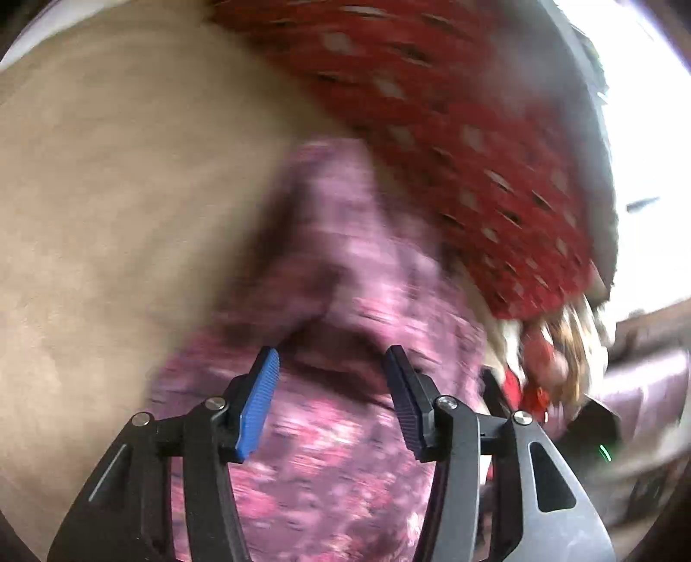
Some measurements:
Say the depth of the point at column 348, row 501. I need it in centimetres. 17.5 cm
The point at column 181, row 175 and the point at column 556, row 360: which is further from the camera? The point at column 556, row 360
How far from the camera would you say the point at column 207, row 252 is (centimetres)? 15.1 cm
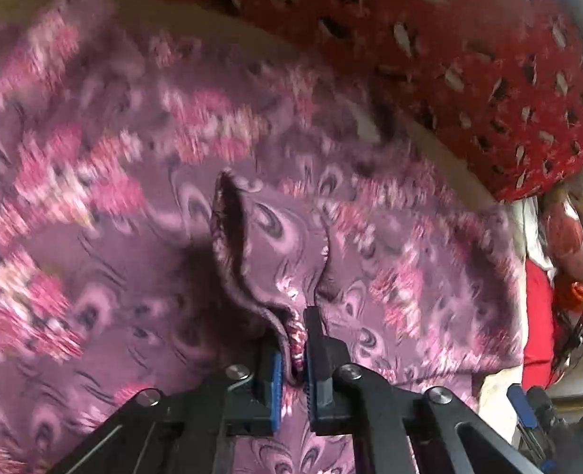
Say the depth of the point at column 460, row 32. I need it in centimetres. 21.0 cm
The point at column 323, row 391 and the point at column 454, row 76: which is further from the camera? The point at column 454, row 76
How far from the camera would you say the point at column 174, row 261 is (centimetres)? 12.9 cm
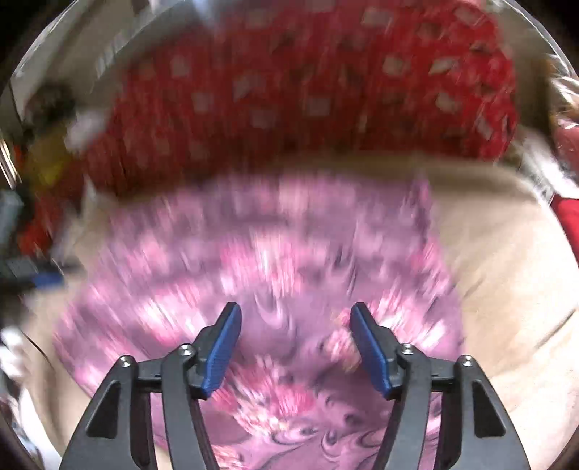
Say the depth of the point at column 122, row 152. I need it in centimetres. 35.9 cm
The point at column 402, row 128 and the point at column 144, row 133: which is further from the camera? The point at column 144, row 133
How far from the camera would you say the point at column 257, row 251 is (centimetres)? 20.0 cm
